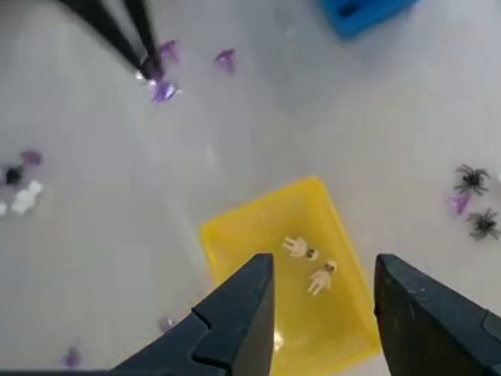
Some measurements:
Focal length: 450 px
distance from camera to the black spider at <483, 220> = 419 millimetres
lateral correction for the black spider at <483, 220> = 167 millimetres right
